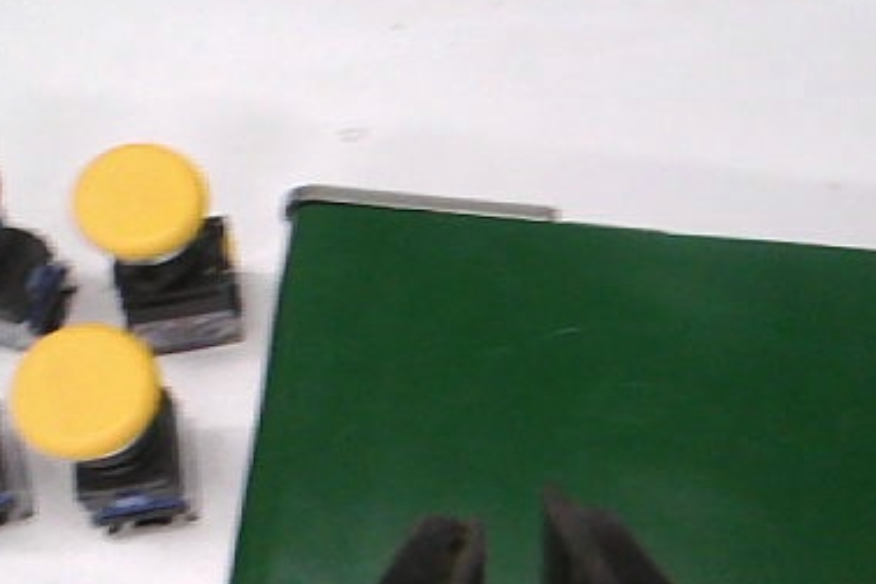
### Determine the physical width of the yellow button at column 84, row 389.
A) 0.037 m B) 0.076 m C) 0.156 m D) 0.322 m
A) 0.037 m

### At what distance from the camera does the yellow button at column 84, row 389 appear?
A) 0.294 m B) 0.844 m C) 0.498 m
A) 0.294 m

